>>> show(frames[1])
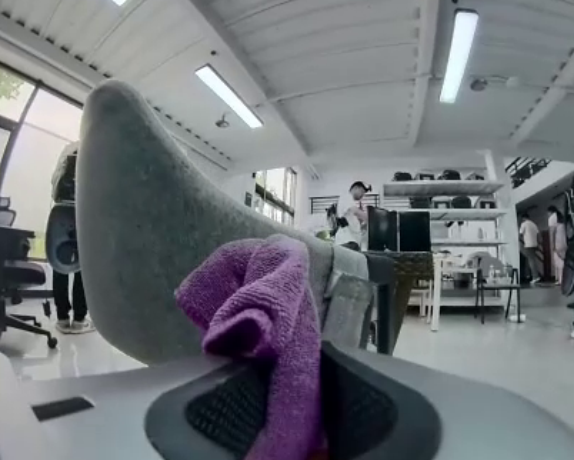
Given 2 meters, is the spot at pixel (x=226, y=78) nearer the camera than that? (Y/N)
N
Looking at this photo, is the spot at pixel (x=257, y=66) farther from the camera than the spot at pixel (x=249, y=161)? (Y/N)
N
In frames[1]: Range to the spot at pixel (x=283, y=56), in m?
2.16
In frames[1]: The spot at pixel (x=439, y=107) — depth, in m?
2.54
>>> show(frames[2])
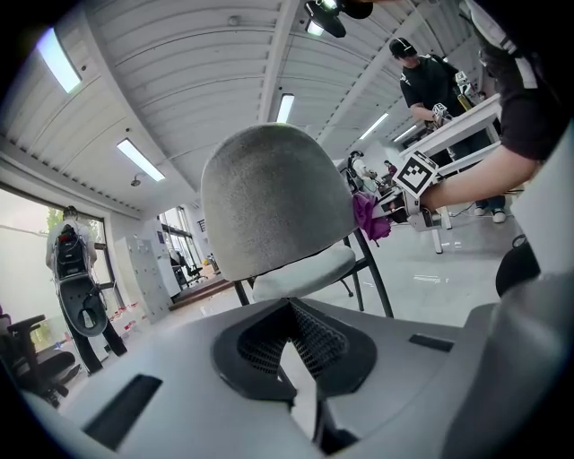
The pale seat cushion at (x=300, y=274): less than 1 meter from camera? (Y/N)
Y
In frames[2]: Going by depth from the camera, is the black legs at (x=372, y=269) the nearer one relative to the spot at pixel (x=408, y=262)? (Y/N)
Y
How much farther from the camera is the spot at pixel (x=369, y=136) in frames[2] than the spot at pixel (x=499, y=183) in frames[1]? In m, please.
1.93
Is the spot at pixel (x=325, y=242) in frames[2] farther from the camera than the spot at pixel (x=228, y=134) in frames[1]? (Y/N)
N
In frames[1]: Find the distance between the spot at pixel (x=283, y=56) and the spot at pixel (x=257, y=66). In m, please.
0.36
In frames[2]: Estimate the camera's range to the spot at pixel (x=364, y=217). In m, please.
0.31
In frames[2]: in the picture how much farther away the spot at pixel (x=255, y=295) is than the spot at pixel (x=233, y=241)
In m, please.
0.19
